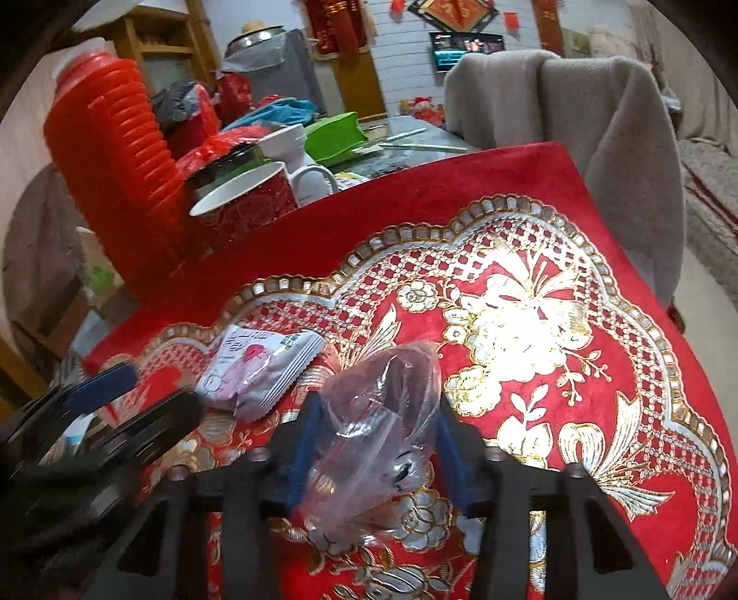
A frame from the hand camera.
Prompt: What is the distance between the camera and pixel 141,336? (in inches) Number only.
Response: 8.8

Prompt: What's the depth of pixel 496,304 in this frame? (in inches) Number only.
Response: 6.3

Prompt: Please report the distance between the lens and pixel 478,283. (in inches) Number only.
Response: 6.8

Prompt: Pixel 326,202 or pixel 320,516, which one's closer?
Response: pixel 320,516

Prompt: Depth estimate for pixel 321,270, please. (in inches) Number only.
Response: 7.7

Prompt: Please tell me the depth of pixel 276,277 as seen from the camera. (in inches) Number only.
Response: 7.7

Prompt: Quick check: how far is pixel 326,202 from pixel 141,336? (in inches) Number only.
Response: 9.1

